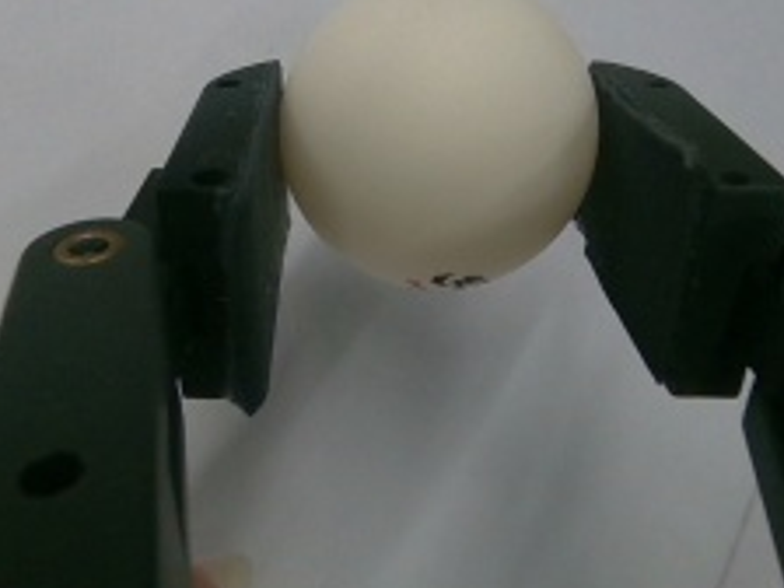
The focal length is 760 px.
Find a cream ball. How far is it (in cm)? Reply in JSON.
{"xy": [439, 131], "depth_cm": 7.8}
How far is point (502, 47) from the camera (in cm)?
8.2
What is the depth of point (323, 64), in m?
0.088
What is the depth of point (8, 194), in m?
0.127
